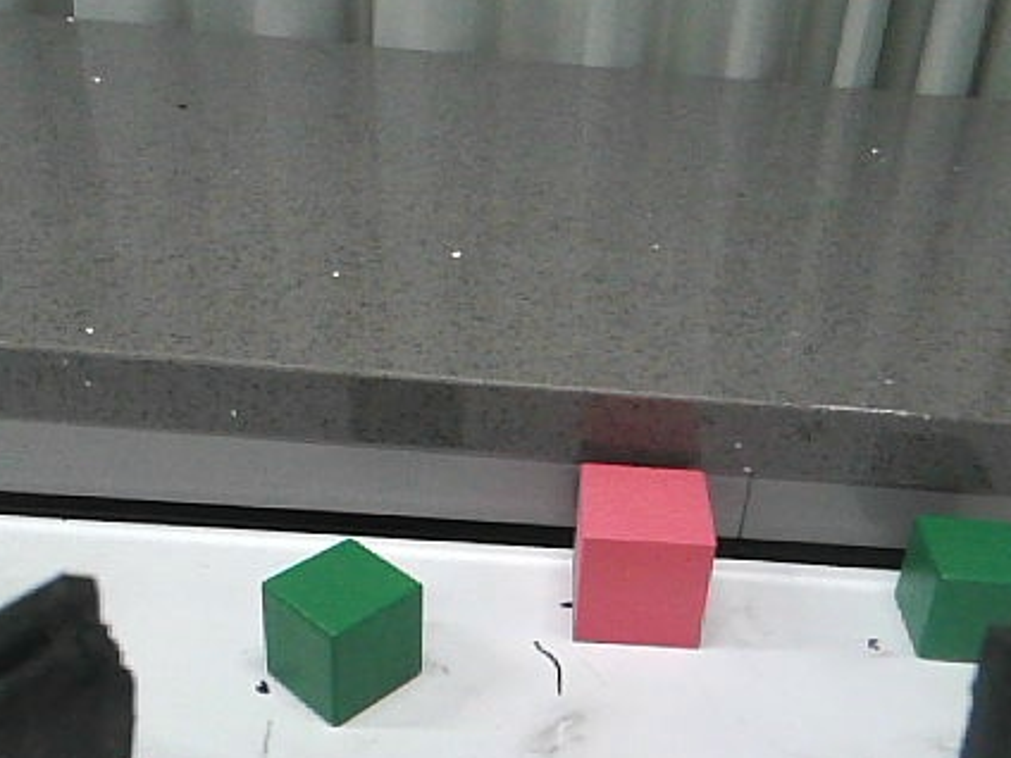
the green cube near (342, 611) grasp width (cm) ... 7.2
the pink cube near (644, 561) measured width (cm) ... 5.9
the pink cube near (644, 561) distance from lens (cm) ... 51.1
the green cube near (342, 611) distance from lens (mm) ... 468
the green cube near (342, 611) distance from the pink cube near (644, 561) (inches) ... 5.2
